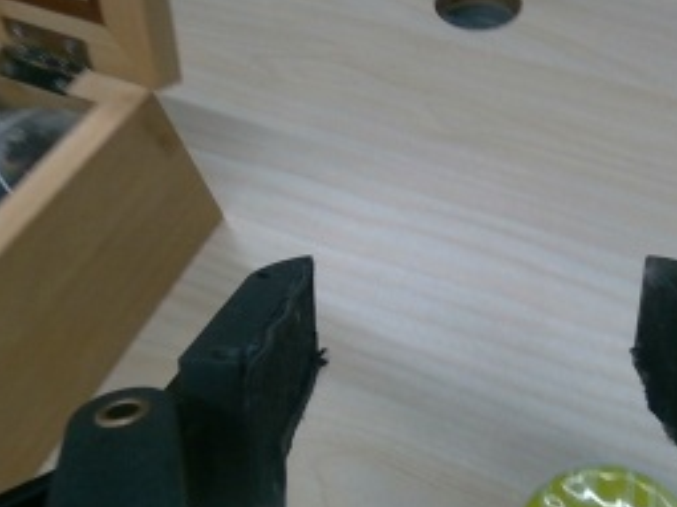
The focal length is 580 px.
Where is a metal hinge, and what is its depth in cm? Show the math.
Pixel: (41, 59)
Edges: (34, 82), (49, 32)
Span in the image = sqrt((49 - 34)**2 + (82 - 32)**2) = 52 px
Physical span ~ 1.8 cm
Depth = focal length * physical span / span in the image = 580 * 1.8 / 52 = 20.1 cm
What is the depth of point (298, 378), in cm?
8.4
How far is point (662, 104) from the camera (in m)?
0.282
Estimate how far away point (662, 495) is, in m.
0.155
